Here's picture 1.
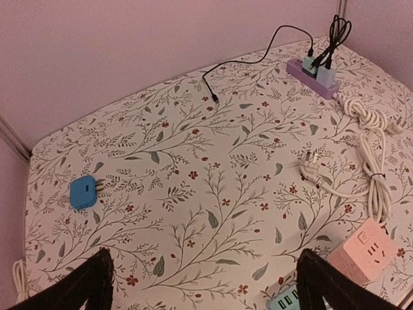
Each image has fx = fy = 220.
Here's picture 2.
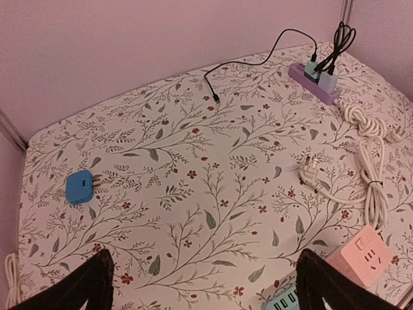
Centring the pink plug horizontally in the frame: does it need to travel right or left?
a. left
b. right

a

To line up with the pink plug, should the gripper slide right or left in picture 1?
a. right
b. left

a

